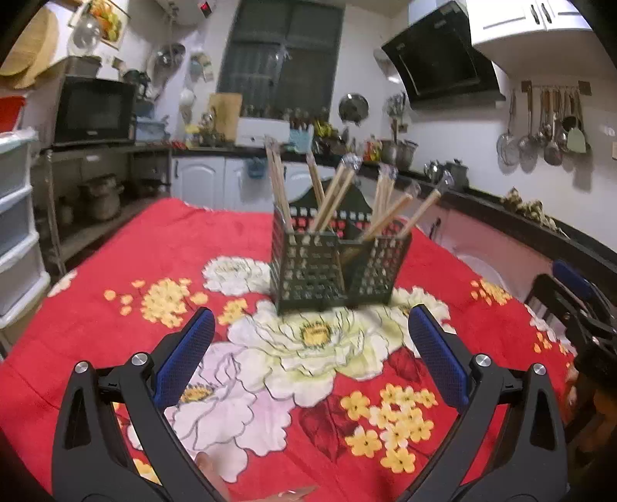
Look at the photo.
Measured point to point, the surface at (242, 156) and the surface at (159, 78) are 1.1 m apart.
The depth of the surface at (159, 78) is 1.3 m.
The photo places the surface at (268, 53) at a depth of 1.8 m.
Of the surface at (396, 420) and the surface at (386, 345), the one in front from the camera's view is the surface at (396, 420).
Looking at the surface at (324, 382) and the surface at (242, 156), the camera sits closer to the surface at (324, 382).
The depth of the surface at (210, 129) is 1.8 m.
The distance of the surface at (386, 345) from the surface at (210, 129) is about 2.1 m.
